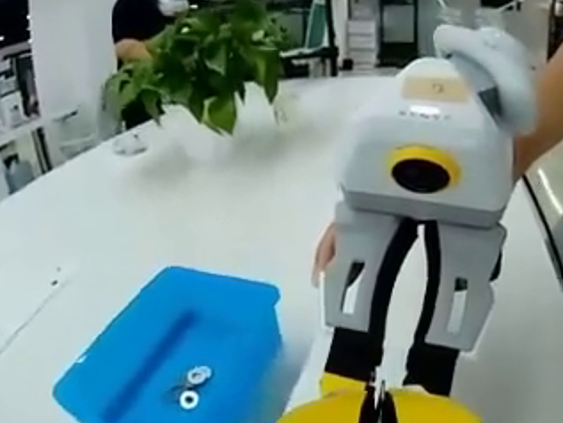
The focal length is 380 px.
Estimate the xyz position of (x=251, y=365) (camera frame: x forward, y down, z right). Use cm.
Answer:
(25.7, 11.0, -2.6)

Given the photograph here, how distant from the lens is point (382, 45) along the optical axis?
541.1cm

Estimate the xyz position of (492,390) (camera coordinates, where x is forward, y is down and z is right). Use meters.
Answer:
(0.217, 0.132, 0.146)

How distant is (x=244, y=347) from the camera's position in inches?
9.72

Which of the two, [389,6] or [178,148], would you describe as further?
[389,6]

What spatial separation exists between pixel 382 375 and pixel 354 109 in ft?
3.082

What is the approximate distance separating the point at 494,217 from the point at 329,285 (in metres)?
0.083

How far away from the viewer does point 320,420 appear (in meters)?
0.089

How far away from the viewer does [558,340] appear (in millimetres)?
235

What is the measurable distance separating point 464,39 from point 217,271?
350 mm

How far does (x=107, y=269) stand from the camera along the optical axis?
451mm

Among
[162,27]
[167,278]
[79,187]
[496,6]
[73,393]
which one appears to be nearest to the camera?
[73,393]

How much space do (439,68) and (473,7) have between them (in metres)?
6.220

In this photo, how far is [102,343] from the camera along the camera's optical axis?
26.2 cm

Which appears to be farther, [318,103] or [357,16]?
[357,16]

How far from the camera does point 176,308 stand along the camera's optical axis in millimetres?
341

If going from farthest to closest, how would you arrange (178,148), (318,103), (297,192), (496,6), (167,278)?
(496,6)
(318,103)
(178,148)
(297,192)
(167,278)

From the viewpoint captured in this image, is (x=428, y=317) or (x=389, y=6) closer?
(x=428, y=317)

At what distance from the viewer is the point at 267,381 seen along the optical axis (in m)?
0.271

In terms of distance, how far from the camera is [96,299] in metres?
0.396

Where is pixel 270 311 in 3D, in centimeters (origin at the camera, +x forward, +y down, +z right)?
(28.1, 7.6, -1.0)

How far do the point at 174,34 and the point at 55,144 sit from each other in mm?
2418
